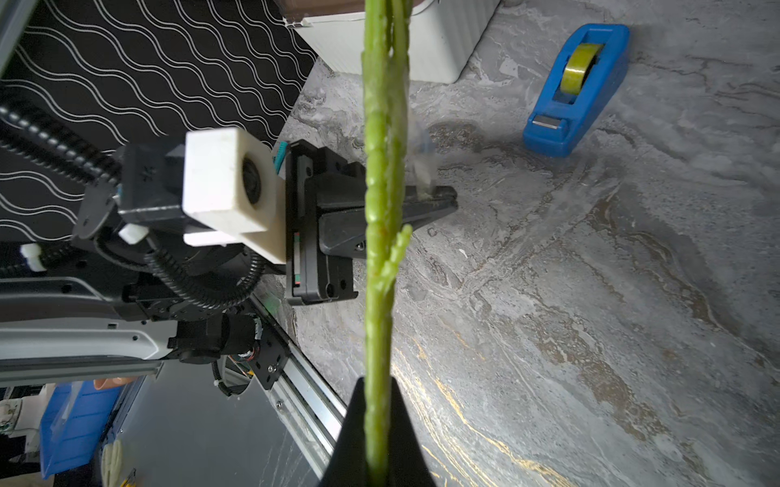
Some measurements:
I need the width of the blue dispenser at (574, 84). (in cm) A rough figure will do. 7
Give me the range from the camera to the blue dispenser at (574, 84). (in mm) 279
